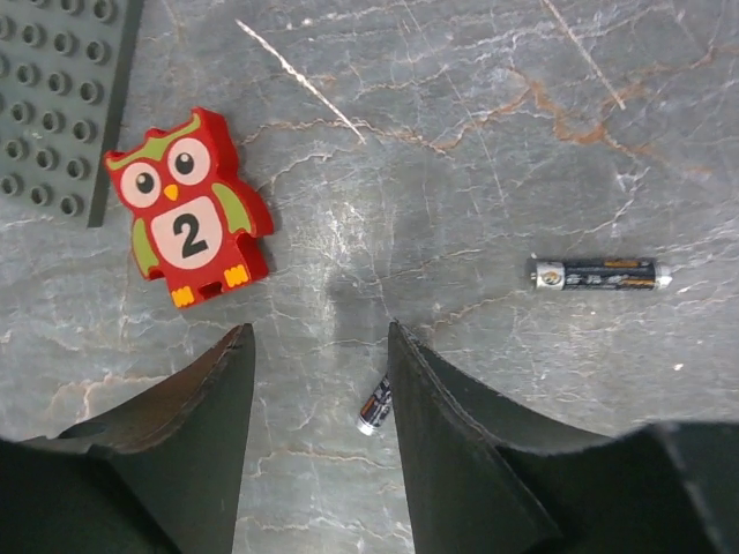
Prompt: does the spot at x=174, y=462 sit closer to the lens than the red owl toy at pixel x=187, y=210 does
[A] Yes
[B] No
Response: [A]

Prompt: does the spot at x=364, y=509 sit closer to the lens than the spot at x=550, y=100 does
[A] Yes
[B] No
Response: [B]

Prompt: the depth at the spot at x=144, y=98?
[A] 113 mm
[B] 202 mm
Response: [B]

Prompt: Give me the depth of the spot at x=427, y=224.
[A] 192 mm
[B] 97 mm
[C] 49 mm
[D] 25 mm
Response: [A]

